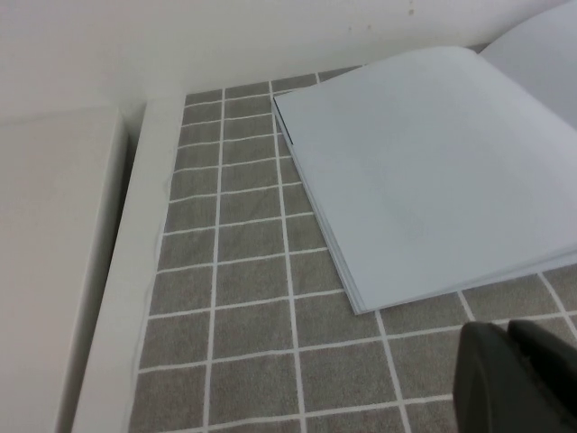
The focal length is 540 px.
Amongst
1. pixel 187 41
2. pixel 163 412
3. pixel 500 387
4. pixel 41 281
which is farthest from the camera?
pixel 187 41

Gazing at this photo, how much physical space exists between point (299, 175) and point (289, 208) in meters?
0.042

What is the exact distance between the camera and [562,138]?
1.350 feet

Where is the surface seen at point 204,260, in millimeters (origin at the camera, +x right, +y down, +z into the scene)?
(-56, 25, 375)

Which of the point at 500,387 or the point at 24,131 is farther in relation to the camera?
the point at 24,131

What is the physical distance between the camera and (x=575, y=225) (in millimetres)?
338

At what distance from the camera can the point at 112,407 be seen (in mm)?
297

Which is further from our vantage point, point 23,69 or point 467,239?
point 23,69

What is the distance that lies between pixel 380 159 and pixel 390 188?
0.038 metres

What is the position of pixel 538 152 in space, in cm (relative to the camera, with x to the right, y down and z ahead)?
(18.5, -5.2, 40.1)

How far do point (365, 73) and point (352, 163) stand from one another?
0.142m

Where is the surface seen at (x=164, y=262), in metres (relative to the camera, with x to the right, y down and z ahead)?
(-0.084, 0.027, 0.379)

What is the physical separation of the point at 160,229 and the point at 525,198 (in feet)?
0.845

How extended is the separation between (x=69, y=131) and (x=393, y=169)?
33.5 cm

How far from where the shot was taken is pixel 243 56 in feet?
1.819

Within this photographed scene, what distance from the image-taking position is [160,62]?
1.804 feet

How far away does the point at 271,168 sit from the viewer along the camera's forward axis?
45.0cm

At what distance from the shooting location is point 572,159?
390mm

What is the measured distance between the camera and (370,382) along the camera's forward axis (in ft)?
0.936

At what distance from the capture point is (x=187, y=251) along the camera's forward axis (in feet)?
1.264

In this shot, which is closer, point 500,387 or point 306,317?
point 500,387

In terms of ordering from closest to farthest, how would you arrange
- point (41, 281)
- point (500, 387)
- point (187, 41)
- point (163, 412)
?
point (500, 387), point (163, 412), point (41, 281), point (187, 41)

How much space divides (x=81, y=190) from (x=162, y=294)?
0.163 m
